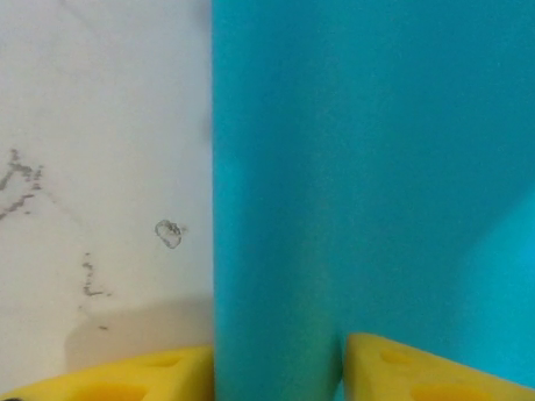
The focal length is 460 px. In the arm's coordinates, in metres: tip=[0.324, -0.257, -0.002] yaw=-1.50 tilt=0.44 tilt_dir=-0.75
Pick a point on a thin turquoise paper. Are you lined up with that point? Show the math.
Thin turquoise paper: pixel (407, 88)
Spot straight below the gripper: (277, 356)
Gap right in the image: about 0.024 m
Gap up in the image: about 0.054 m
Image right, in the arm's axes = (cos(yaw), sin(yaw)) = (cos(-1.50), sin(-1.50)) = (0.071, -0.997)
Image up, in the arm's axes = (-sin(yaw), cos(yaw)) = (0.997, 0.071)
Move = gap right * image right + gap up * image up = 0.024 * (0.071, -0.997) + 0.054 * (0.997, 0.071) = (0.056, -0.020) m
Target = tip + move = (0.324, -0.257) + (0.056, -0.020) = (0.380, -0.277) m
Length of the move = sqrt(0.056^2 + (-0.020)^2) = 0.059 m
Lined up (within 0.02 m)? 0.059 >= 0.02, so no
